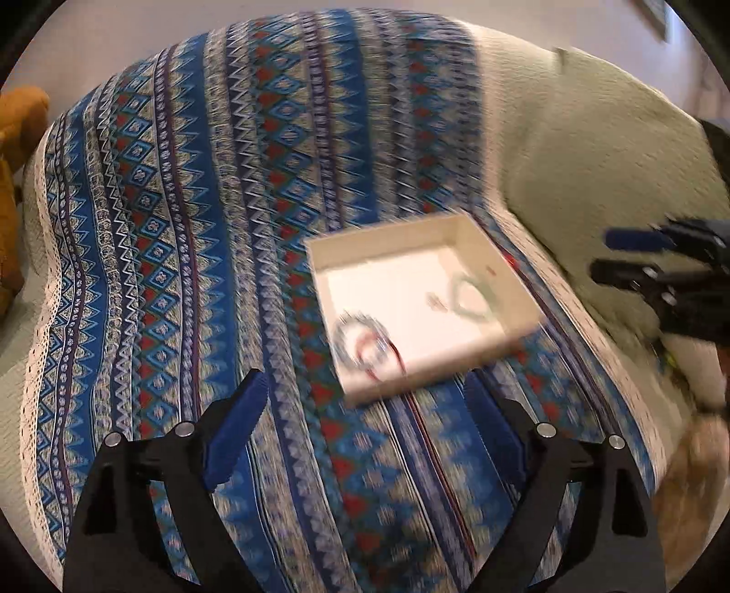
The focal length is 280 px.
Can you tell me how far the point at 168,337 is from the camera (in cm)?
28.6

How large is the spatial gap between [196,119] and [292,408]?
1.168 feet

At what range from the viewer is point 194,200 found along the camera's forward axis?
0.984ft

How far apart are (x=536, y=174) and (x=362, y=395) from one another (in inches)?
15.41

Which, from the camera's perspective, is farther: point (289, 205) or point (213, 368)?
point (289, 205)

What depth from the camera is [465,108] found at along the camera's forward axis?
33.5cm

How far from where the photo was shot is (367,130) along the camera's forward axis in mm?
327

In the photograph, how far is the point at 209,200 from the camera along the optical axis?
1.011 feet

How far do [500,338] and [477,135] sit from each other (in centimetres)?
32.6

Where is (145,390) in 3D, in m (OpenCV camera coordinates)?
(-0.254, 0.107, 0.241)

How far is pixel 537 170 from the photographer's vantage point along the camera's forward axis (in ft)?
1.098

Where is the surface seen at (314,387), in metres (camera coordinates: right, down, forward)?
(-0.048, 0.086, 0.257)

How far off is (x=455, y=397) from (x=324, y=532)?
173 millimetres

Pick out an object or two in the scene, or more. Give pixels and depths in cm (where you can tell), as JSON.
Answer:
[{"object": "green cushion", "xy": [593, 151]}, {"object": "pale green bead bracelet", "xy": [472, 297]}, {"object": "shallow cream box", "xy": [388, 242], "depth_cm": 34.0}, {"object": "blanket", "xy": [183, 228], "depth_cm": 31.2}]

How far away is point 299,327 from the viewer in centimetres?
29.8

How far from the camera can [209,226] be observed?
1.058 ft

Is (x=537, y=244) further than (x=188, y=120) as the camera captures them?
Yes

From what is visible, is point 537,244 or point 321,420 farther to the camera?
point 537,244
